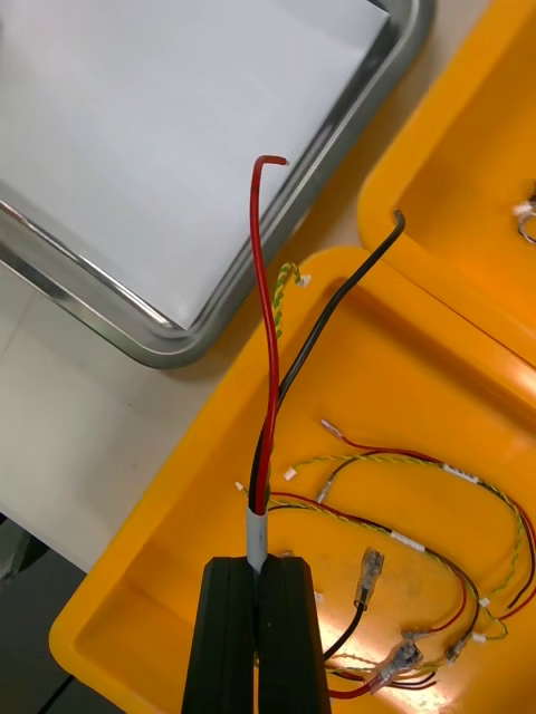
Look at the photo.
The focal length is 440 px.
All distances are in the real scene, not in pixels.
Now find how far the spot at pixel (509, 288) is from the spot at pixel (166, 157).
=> Between the spot at pixel (166, 157) and the spot at pixel (509, 288), the distance is 221 millimeters.
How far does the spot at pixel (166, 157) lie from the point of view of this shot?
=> The estimated depth of the spot at pixel (166, 157) from the camera is 269 millimeters.
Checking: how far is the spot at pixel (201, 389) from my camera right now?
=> Looking through the camera, the spot at pixel (201, 389) is about 298 millimeters away.
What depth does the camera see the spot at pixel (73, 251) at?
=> As far as I can tell, the spot at pixel (73, 251) is 288 millimeters from the camera.
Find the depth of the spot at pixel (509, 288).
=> From the viewpoint of this photo, the spot at pixel (509, 288) is 259 millimeters away.
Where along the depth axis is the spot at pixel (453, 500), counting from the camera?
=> As far as I can tell, the spot at pixel (453, 500) is 285 millimeters from the camera.
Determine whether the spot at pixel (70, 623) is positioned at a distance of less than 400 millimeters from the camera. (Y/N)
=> Y
